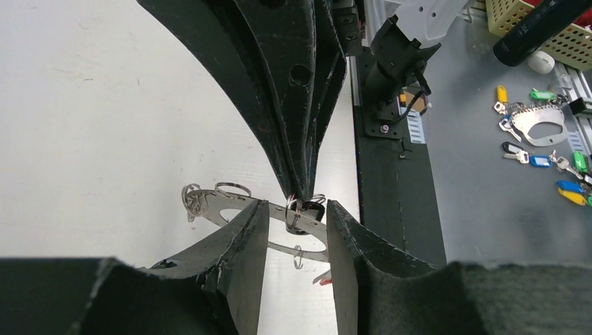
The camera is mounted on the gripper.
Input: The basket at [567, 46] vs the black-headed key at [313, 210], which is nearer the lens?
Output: The nearer one is the black-headed key.
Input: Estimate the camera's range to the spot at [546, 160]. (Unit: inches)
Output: Looks like 22.6 in.
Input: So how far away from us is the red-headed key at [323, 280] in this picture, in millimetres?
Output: The red-headed key at [323, 280] sits about 401 mm away.
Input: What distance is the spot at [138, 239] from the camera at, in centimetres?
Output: 37.7 cm from the camera.
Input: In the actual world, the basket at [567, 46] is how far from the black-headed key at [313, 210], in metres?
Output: About 0.820 m, straight-line.
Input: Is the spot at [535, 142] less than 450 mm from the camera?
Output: no
